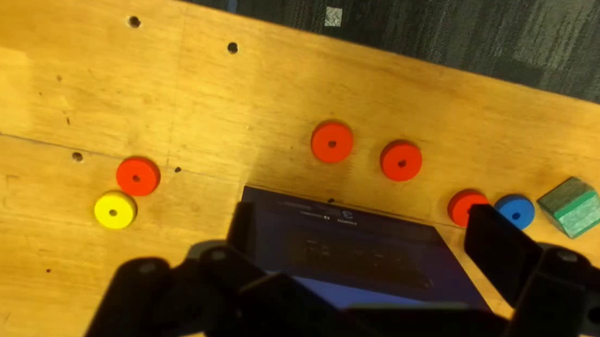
- From the camera, how far is the point at (193, 207)?
- ~0.374 m
- Is the point at (237, 71) nearer the camera than the point at (30, 247), or is it the reverse?
- the point at (237, 71)
- What distance is the point at (300, 8) from the camera at?
- ~1.113 m
- Camera-wise, the point at (481, 266) or the point at (52, 165), which is closer?
- the point at (481, 266)
- i need the depth for the point at (299, 198)
- ~0.371 m
- How far off is the point at (299, 198) from the point at (30, 247)?
- ~0.268 m
- How far is the point at (52, 165) away from the point at (193, 207)?
- ~0.130 m
